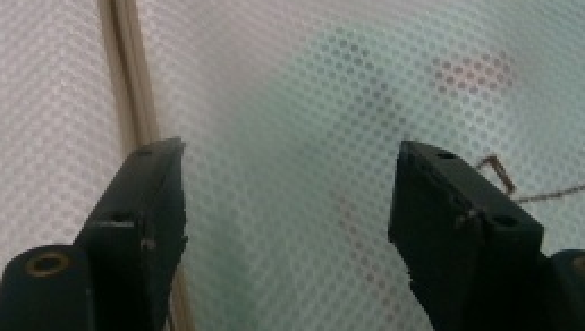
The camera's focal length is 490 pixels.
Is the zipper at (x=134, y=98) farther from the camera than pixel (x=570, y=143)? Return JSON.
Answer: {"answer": false}
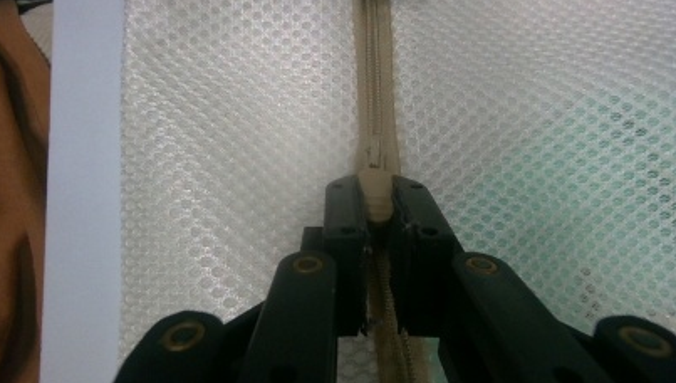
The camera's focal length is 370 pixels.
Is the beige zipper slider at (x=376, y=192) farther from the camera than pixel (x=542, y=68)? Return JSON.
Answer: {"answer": false}
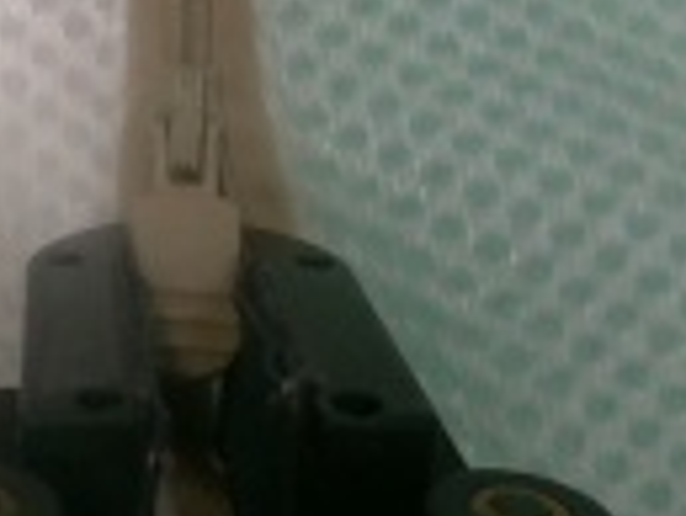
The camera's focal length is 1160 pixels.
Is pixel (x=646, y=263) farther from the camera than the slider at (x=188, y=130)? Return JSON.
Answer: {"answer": true}
